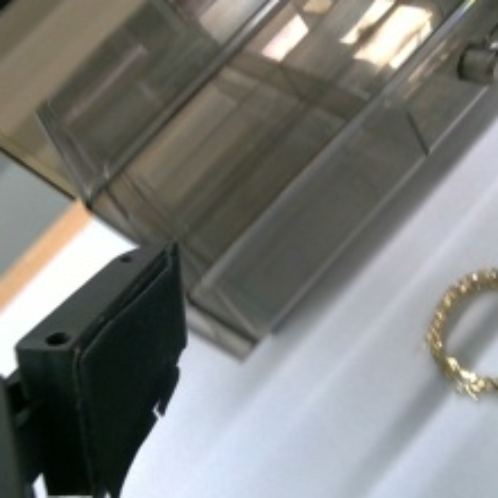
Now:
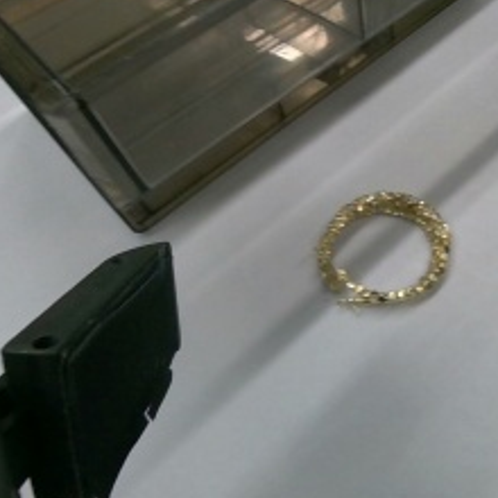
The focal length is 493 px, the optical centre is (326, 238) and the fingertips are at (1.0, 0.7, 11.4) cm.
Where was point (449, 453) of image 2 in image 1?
out of view
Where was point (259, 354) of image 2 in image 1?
[387, 448]
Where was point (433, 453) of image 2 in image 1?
out of view
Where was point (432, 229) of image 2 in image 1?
out of view
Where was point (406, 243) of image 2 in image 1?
out of view
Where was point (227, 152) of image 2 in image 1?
[334, 244]
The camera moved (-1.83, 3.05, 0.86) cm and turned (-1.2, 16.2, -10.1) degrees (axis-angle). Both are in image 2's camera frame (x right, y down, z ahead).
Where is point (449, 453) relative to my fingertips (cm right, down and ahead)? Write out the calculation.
Match in image 1: out of view, so can't triangulate
Depth ≈ 13.8 cm
Right of the camera = (x - centre x) · depth / focal length = (449 - 326) · 13.8 / 493 = 3.4 cm
Down from the camera = (y - centre y) · depth / focal length = (453 - 238) · 13.8 / 493 = 6.0 cm
Offset = (right, down, depth) - fingertips = (3.4, 6.0, 13.8) - (1.0, 0.7, 11.4) = (2.4, 5.3, 2.4) cm
Between the fingers? no
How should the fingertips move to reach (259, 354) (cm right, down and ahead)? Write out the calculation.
Match in image 1: (387, 448)
Lens distortion: small
Without the rotation = (387, 448) rotated by (1.2, -16.2, 10.1) degrees = (210, 434)
Shift in y = 434 - 354 = 80 px
Pixels from centre = 434 - 238 = 196 px
Depth = (focal length · move down - pixels from centre · move ahead) / shift = (493 · 3.05 - 196 · 0.86) / 80 = (1503.65 - 168.56) / 80 = 1335.09 / 80 = 16.7 cm
Right of the camera = (x - centre x) · depth / focal length = (259 - 326) · 16.7 / 493 = -2.3 cm
Down from the camera = (y - centre y) · depth / focal length = (354 - 238) · 16.7 / 493 = 3.9 cm
Offset = (right, down, depth) - fingertips = (-2.3, 3.9, 16.7) - (1.0, 0.7, 11.4) = (-3.3, 3.2, 5.3) cm
Between the fingers? no
